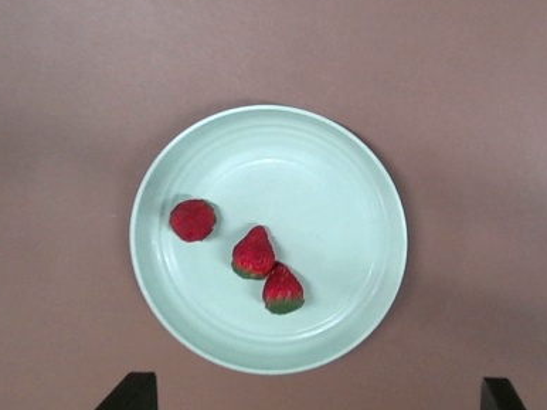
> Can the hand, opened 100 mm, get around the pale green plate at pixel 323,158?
no
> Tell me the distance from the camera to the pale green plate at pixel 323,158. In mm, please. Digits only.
405
